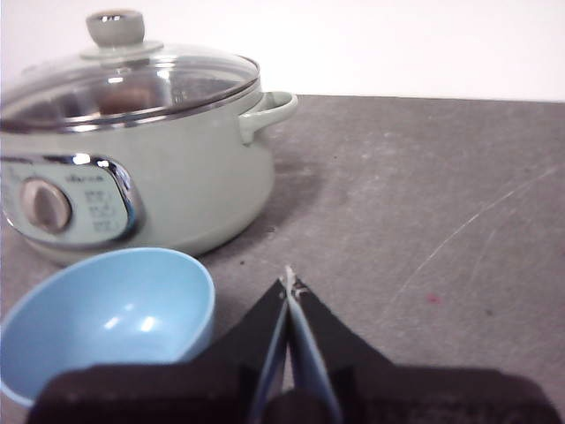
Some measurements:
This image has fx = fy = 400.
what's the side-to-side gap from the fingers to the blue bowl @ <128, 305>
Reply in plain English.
Lining my fingers up with the blue bowl @ <128, 305> takes a sideways move of 11.4 cm left.

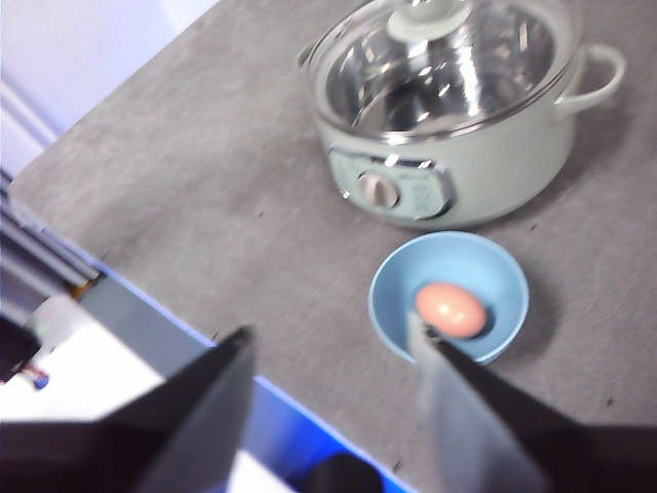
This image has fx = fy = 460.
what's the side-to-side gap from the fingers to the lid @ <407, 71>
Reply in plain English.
Lining my fingers up with the lid @ <407, 71> takes a sideways move of 7.9 cm right.

